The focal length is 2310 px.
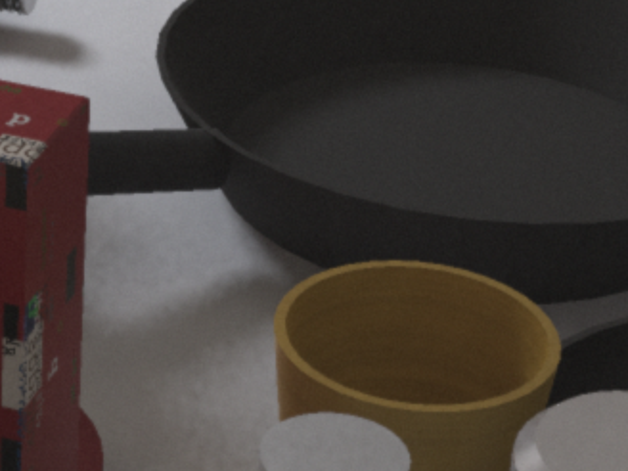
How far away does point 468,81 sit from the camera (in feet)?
3.090

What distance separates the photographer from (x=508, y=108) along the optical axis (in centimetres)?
92.2

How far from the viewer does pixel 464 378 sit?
62.6cm

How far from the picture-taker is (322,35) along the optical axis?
3.083 feet

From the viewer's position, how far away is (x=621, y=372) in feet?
2.343

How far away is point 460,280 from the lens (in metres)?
0.618

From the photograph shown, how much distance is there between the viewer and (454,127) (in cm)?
90.3
